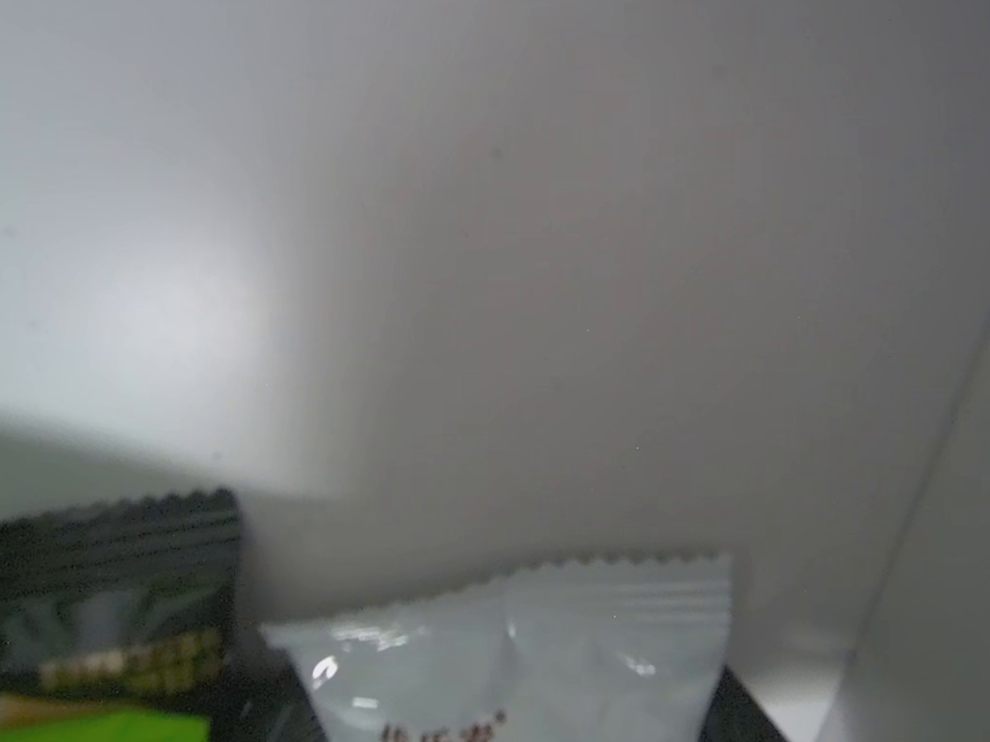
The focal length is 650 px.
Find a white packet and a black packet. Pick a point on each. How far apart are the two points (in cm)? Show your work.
White packet: at (509, 703), depth ~ 8.3 cm
Black packet: at (79, 602), depth ~ 7.4 cm
Offset across the image ~ 5.2 cm
Depth offset = 8.3 - 7.4 = 0.9 cm
Distance = sqrt(offset across the image**2 + depth offset**2) = sqrt(5.2**2 + 0.9**2) = 5.3 cm
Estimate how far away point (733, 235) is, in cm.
6.2
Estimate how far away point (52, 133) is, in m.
0.054
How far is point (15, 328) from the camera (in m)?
0.064
